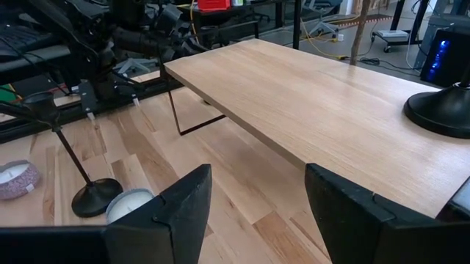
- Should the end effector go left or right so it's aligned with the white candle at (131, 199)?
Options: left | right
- left
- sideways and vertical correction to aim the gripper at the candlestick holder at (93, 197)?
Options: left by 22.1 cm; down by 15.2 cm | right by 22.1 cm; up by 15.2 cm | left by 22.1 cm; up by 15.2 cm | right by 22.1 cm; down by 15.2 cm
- left by 22.1 cm; down by 15.2 cm
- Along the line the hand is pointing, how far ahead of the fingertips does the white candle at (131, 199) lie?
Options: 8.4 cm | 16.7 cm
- 16.7 cm
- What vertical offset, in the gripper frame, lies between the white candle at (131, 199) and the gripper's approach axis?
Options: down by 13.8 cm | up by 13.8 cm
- down by 13.8 cm
